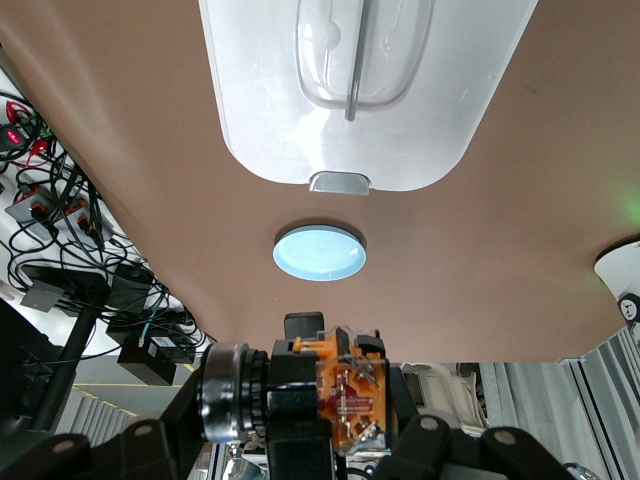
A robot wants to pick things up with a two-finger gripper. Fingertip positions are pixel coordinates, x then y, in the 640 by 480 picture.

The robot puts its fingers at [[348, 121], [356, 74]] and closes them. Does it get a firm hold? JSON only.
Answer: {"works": true}

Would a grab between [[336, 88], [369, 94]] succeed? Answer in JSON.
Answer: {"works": true}

